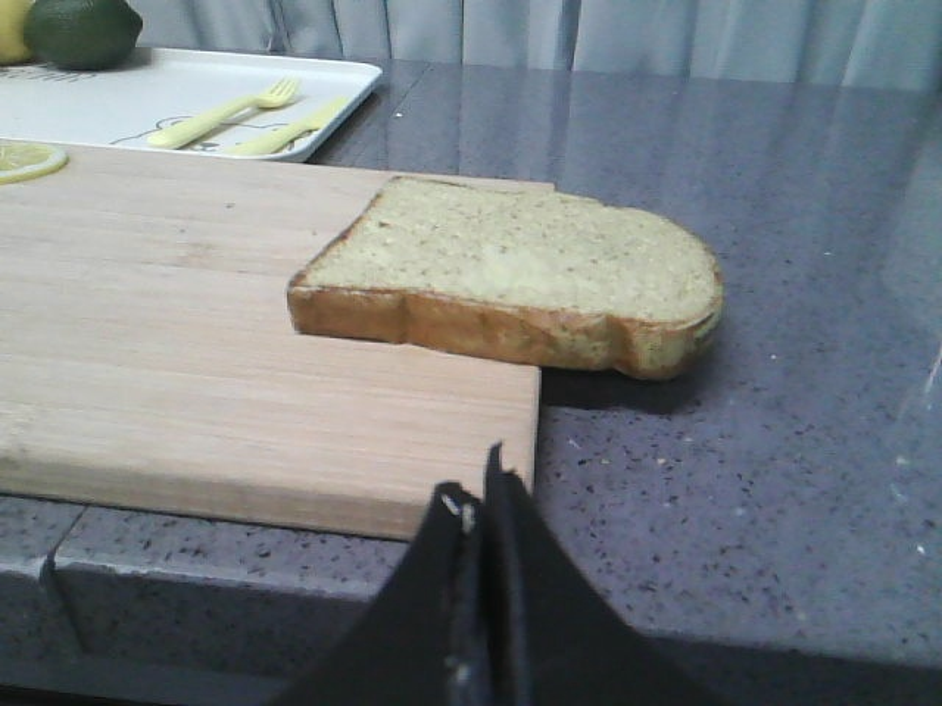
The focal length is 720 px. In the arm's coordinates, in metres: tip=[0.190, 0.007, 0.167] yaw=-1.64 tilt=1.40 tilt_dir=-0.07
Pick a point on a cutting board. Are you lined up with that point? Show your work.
Cutting board: pixel (162, 386)
Spot straight below the gripper: below the picture
Error right in the picture ~ -0.096 m
Error up in the picture ~ 0.097 m
Picture right, in the arm's axes = (cos(yaw), sin(yaw)) = (cos(-1.64), sin(-1.64)) = (-0.069, -0.998)
Picture up, in the arm's axes = (-sin(yaw), cos(yaw)) = (0.998, -0.069)
Move = error right * picture right + error up * picture up = -0.096 * (-0.069, -0.998) + 0.097 * (0.998, -0.069) = (0.103, 0.089) m
Goal = tip + move = (0.190, 0.007) + (0.103, 0.089) = (0.293, 0.096) m
Length of the move = sqrt(0.103**2 + 0.089**2) = 0.136 m
Lined up (within 0.02 m)? 0.136 >= 0.02, so no
